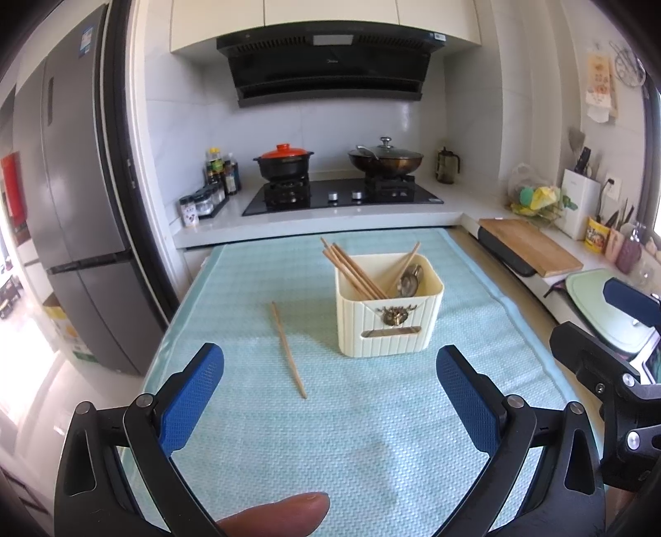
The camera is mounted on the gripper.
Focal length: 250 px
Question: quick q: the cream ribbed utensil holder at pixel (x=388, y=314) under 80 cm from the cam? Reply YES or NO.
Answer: YES

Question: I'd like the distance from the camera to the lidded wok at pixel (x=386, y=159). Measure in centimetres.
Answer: 84.5 cm

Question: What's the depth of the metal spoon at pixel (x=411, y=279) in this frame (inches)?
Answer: 17.0 in

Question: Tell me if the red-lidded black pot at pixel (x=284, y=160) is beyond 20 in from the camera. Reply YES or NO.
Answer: YES

